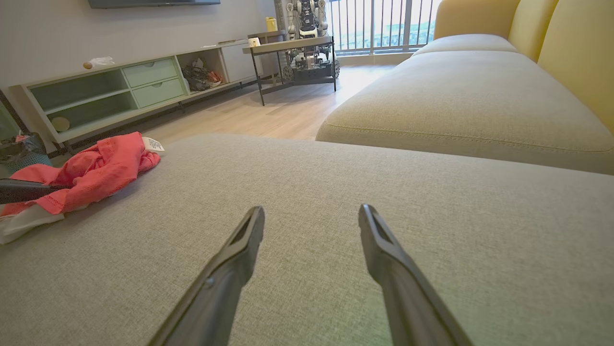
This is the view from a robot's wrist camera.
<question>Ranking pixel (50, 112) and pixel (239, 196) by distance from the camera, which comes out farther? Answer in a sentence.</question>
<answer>Pixel (50, 112) is further.</answer>
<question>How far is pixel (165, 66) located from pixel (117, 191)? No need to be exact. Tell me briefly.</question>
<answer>About 182 cm, straight-line.</answer>
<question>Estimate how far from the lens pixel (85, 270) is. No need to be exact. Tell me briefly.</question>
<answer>19 cm or so.</answer>
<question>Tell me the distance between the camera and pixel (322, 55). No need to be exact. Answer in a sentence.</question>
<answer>The depth is 243 cm.</answer>
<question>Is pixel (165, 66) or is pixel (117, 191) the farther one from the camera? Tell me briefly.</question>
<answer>pixel (165, 66)</answer>
